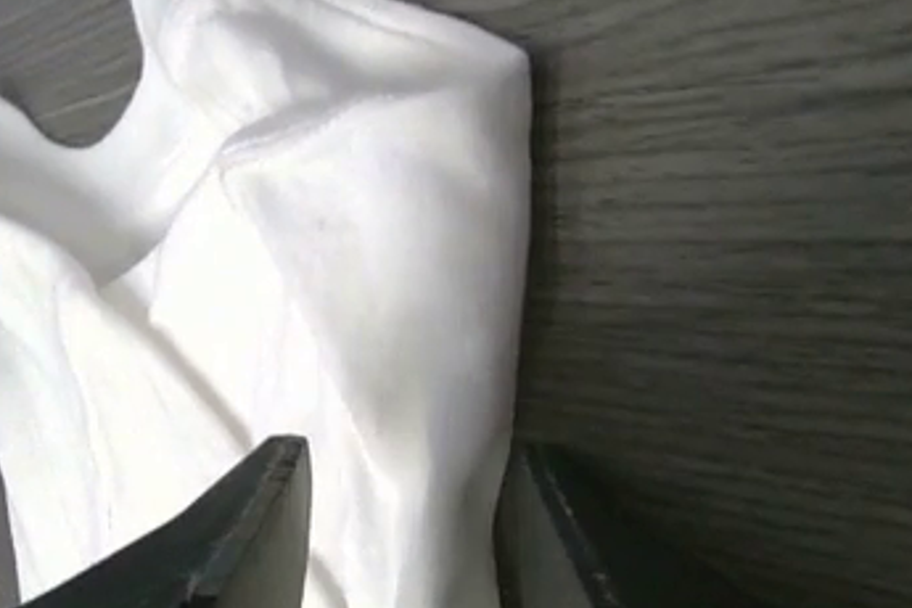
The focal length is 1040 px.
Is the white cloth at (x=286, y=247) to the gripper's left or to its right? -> left
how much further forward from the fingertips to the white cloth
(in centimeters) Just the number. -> 3.1
